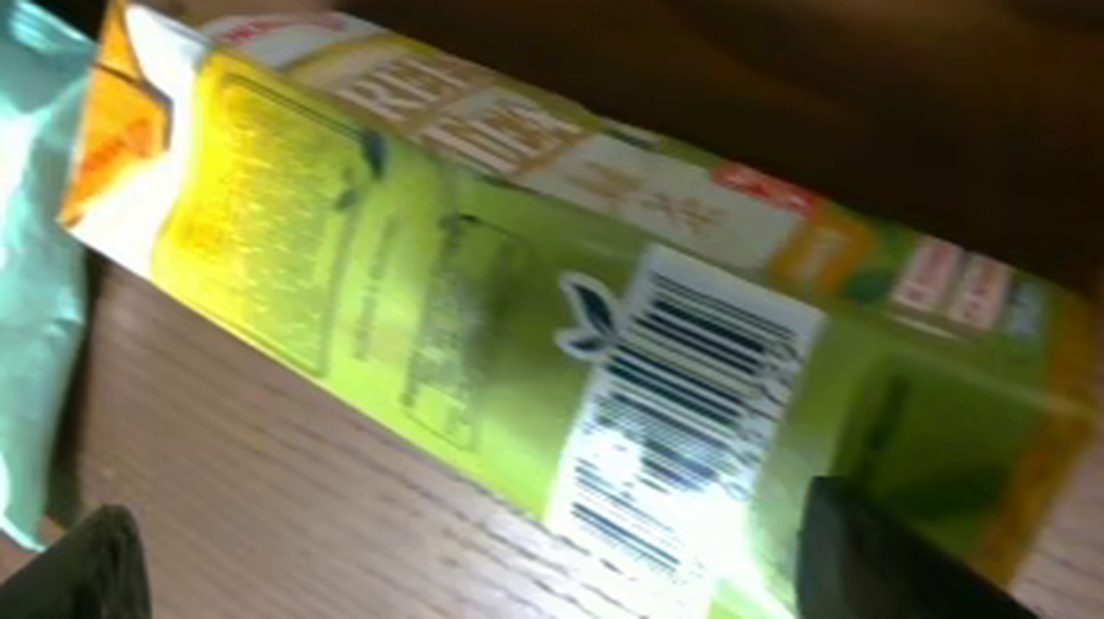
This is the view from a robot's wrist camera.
Please work out how wide the black barcode is. Give it in centimeters. Answer: ~2.0 cm
how long the black barcode in real life
Give it in centimeters. Answer: ~3.3 cm
I'd like to know the distance between the black barcode located at (699, 366) and the packet located at (636, 331). Give it in centimeters. Answer: ~0.8 cm
